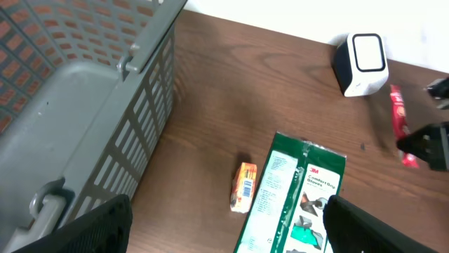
The gripper tips — how far from the package at (243, 183)? 10.9 inches
distance gripper fingertips→the red packet at (400, 122)? 17.5 inches
